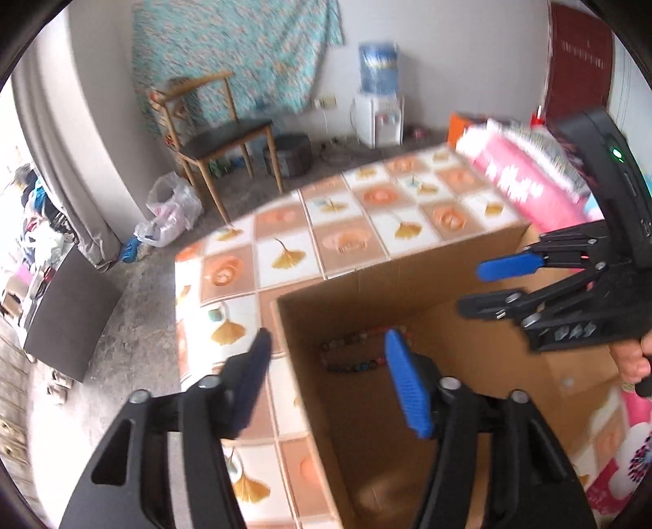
Query: What's the z-distance of pixel (265,462) from the camera? No need to be exact. Say it as you would aloud.
Result: twenty-one centimetres
Query: Quick sanity check: pixel (422,113) more than 320 centimetres out from the camera? Write 1 for yes and 0 for no.
Result: 0
Query: What distance separates pixel (265,462) from pixel (310,178)? No need to be exact. Say it as you would aloud.
Result: one hundred thirty-eight centimetres
Query: which one closer to camera, pixel (310,178) or pixel (284,375)?
Result: pixel (284,375)
Query: From this vantage point, how far off is pixel (247,394)? No need to be exact. Say it as you would aloud.
Result: eight centimetres
Query: What is the distance between the camera and pixel (333,261)? No need to be exact. Say it as you would aloud.
Result: thirty-six centimetres
